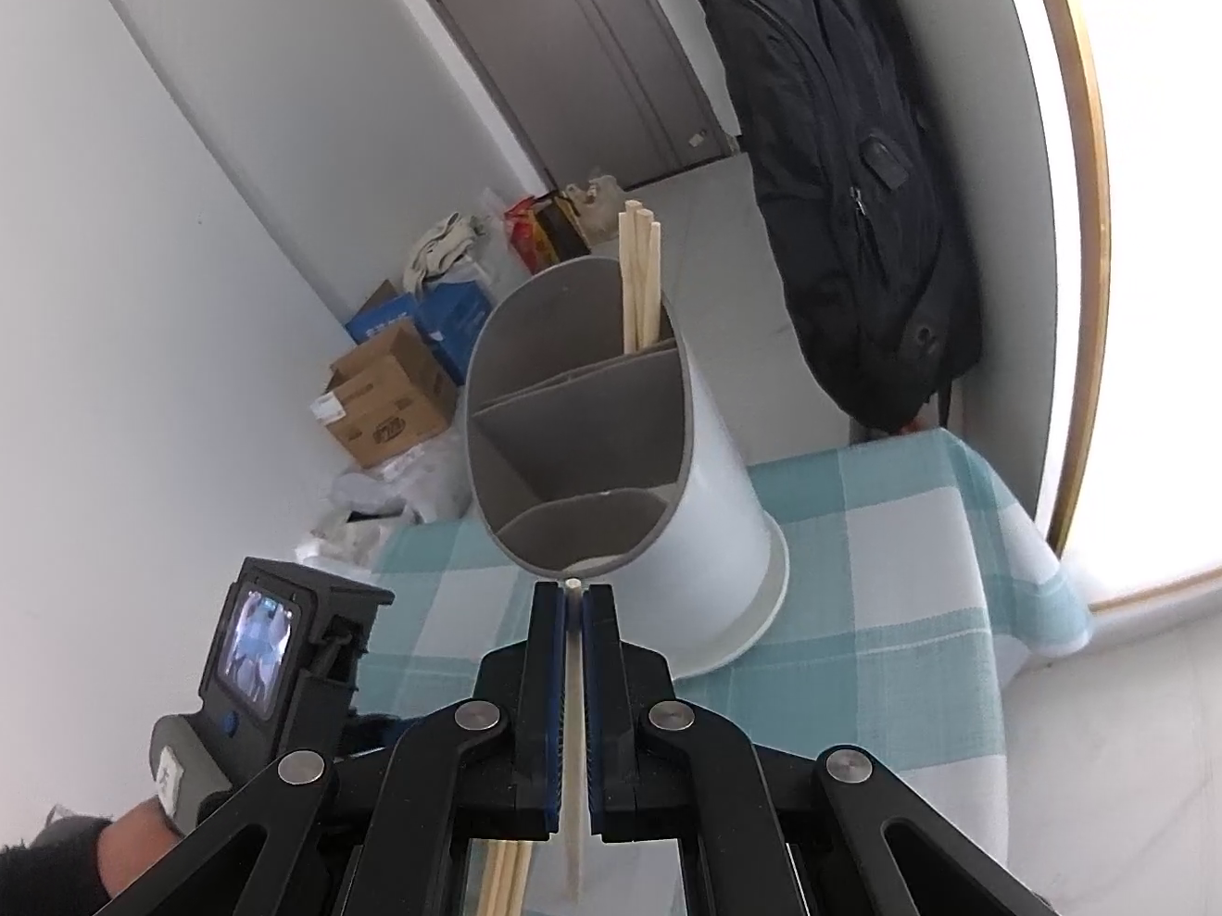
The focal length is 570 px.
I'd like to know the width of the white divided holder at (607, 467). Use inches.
Approx. 4.1 inches.
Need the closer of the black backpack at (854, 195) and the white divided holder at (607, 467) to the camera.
The white divided holder.
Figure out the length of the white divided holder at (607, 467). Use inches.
Approx. 7.8 inches.
